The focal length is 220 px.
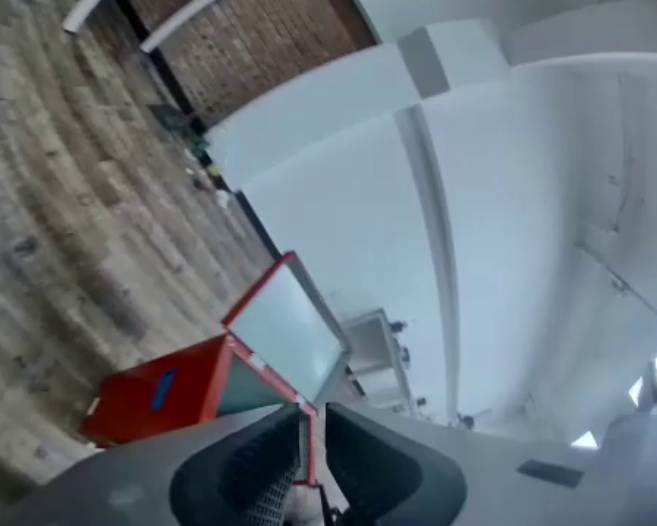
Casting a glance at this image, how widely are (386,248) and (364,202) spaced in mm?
401

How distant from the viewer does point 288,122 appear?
52.22 inches

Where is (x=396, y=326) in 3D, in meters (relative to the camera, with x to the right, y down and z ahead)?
(0.671, 0.599, 2.067)

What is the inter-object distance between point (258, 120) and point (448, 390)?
3.205 metres

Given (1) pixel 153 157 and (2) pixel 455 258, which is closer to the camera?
(1) pixel 153 157

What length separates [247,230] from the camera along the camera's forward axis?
5.392ft

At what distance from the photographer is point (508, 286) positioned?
1.737 metres

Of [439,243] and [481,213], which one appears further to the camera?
[439,243]

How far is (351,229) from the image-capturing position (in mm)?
1752

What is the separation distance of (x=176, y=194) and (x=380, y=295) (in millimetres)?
1684

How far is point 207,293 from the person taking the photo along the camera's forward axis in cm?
104.0

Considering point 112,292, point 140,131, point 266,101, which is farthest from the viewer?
point 266,101

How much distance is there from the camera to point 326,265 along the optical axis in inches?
73.49

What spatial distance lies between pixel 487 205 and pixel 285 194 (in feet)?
4.981

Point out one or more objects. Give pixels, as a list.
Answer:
- fire extinguisher box [150, 399]

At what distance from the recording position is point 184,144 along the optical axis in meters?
1.049

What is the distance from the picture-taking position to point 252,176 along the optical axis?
144.9 cm

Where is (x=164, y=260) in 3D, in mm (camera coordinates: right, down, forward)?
(-689, -32, 807)
